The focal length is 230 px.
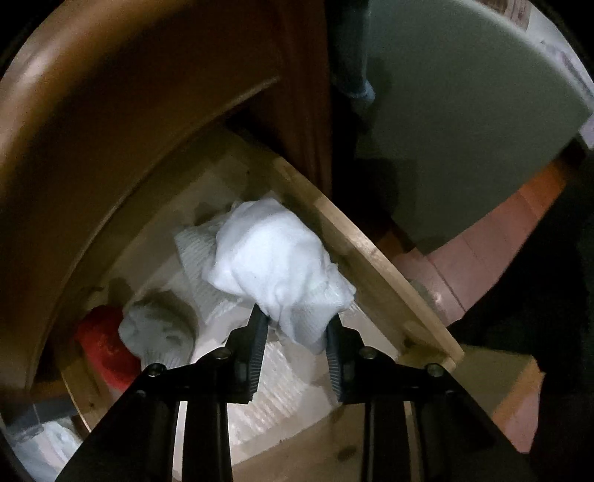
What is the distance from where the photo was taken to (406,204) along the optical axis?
1.060 ft

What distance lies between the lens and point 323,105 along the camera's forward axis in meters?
0.109

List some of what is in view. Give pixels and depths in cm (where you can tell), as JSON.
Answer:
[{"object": "grey cloth", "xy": [156, 330], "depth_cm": 17.9}, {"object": "open wooden drawer", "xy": [356, 252], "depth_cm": 14.7}, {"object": "red cloth", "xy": [104, 345]}, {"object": "white ribbed cloth", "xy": [197, 260]}]

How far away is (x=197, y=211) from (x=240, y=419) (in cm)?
22.6

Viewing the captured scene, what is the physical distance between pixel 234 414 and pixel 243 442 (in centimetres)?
3.8

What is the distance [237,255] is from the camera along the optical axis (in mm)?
123

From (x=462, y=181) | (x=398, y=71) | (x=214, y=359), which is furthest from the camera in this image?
(x=462, y=181)

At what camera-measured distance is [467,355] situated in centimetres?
10.8

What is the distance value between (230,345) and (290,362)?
12.6 cm

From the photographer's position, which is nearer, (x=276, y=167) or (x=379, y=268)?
(x=379, y=268)

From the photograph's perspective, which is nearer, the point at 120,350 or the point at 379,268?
the point at 379,268

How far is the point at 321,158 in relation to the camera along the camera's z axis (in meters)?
0.155

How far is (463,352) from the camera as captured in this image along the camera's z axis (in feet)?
0.361

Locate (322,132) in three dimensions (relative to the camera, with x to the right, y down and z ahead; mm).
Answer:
(17, -76, 130)

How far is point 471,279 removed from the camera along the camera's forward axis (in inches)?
18.98

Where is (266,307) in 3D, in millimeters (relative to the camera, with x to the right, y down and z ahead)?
(-15, 30, 118)

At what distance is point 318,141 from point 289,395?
21.3 centimetres

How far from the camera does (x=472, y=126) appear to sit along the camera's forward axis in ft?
0.433
